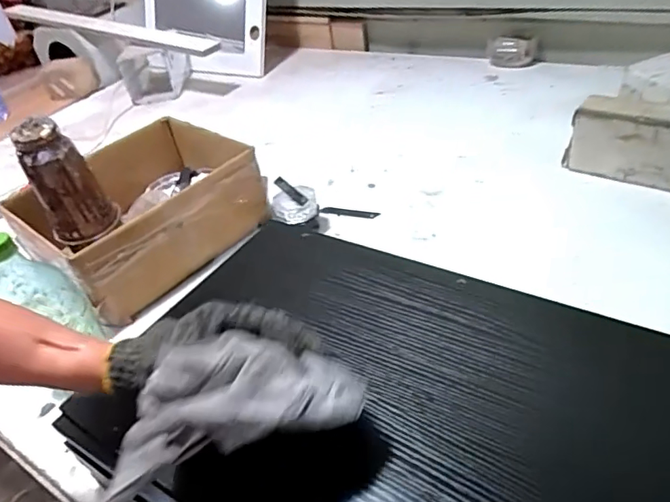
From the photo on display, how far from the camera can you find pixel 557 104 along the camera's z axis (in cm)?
102.4

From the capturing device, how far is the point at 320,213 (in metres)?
0.86

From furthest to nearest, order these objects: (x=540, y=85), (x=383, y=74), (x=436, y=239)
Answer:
(x=383, y=74) → (x=540, y=85) → (x=436, y=239)

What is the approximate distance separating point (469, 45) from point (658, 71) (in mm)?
556

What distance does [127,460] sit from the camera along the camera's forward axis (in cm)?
35.3

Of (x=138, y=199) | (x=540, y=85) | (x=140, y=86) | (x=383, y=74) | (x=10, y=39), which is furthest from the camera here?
(x=10, y=39)

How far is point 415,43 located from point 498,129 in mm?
535

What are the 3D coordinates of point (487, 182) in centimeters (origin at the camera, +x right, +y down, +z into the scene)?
(25.0, -11.3, 89.1)

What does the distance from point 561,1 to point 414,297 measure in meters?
1.20

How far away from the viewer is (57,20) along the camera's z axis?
1653 mm

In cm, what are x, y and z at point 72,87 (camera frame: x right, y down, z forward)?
(-75.7, -47.2, 155.6)

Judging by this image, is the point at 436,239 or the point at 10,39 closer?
the point at 436,239

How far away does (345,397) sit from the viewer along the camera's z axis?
359mm

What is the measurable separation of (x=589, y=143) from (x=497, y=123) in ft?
0.76

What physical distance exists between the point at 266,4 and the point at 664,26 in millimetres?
1074

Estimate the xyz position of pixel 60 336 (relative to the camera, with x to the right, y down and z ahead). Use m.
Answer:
(-0.209, 0.065, 0.399)

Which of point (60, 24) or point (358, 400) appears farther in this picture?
point (60, 24)

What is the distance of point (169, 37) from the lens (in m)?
1.47

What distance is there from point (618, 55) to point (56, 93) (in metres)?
1.48

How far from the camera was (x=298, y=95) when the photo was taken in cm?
133.8

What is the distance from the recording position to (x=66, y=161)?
0.69m

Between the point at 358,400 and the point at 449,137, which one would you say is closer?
the point at 358,400

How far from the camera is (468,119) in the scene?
3.523 ft
